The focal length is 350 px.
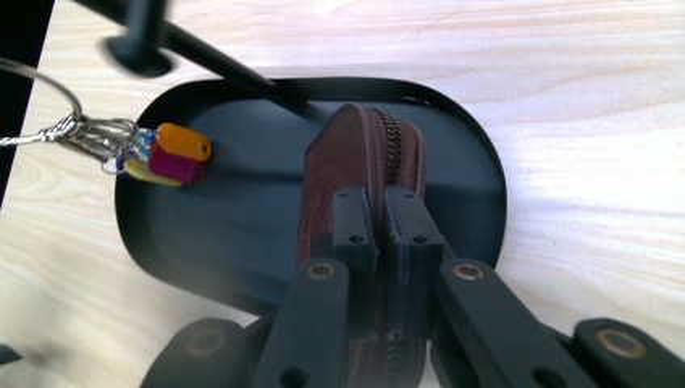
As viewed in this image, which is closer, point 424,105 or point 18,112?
point 424,105

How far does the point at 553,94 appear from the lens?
19.1 cm

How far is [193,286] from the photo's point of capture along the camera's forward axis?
0.27 m

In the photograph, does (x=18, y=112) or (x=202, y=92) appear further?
(x=18, y=112)

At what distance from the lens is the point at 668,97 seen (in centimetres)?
17.0

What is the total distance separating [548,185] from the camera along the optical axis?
187 millimetres

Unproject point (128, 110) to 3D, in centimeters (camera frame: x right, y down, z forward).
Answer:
(-21.1, -8.2, 34.5)

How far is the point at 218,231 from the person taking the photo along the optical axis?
0.903 ft

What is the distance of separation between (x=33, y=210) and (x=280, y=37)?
354 millimetres

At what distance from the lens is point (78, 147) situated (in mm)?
224

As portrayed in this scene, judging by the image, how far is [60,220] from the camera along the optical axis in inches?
14.54

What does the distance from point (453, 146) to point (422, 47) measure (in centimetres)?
7.1

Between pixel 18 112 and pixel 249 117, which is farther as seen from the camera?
pixel 18 112

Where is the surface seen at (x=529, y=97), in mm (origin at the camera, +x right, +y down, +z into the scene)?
(105, -54, 196)

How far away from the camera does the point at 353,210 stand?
0.307 ft

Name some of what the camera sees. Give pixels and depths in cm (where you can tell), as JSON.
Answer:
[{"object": "brown zippered pouch", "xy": [364, 170]}, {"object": "black oval tray", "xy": [201, 243], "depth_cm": 28.2}]

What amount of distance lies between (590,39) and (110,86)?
16.31 inches

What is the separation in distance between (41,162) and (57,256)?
11.8 centimetres
